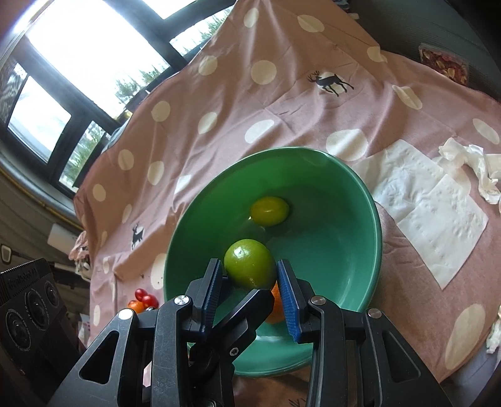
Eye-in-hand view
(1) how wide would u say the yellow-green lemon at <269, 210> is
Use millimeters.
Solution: About 48 millimeters.
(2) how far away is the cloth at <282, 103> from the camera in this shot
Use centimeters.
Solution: 36.4 centimeters or so.
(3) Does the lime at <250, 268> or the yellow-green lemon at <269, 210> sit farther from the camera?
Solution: It's the yellow-green lemon.
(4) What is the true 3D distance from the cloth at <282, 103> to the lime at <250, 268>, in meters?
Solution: I get 0.379 meters.
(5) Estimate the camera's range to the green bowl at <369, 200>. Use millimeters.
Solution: 108 millimeters.
